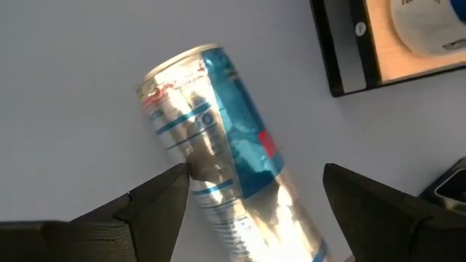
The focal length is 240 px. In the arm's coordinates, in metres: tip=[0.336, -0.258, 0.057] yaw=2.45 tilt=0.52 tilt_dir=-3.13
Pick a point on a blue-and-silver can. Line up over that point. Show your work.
Blue-and-silver can: pixel (218, 138)
Going straight down, the gripper lands at: (256, 173)
Gap right in the picture ≈ -0.018 m
Gap up in the picture ≈ 0.017 m
Picture right, in the arm's axes = (cos(yaw), sin(yaw)) = (cos(2.45), sin(2.45)) = (-0.770, 0.638)
Picture up, in the arm's axes = (-sin(yaw), cos(yaw)) = (-0.638, -0.770)
Move = gap right · picture right + gap up · picture up = -0.018 · (-0.770, 0.638) + 0.017 · (-0.638, -0.770) = (0.003, -0.025) m
New position = tip + move = (0.336, -0.258) + (0.003, -0.025) = (0.339, -0.283) m
Length of the move = √(0.003² + (-0.025)²) = 0.025 m
Lined up before moving (within 0.02 m)? 0.025 ≥ 0.02, so no
